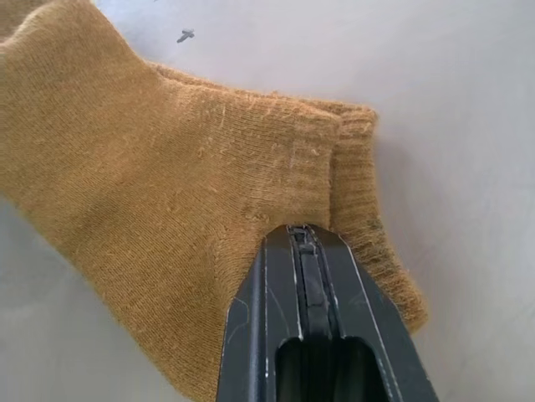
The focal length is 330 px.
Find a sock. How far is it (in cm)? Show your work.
Location: (155, 172)
Endpoints: (34, 226), (371, 138)
Size in the image = √((371 - 34)² + (226 - 138)²) = 348 px
Real size ≈ 11.1 cm
Depth = focal length · real size / size in the image = 330 · 11.1 / 348 = 10.5 cm
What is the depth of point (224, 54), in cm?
14.5
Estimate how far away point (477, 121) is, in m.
0.110
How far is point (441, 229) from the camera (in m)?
0.101
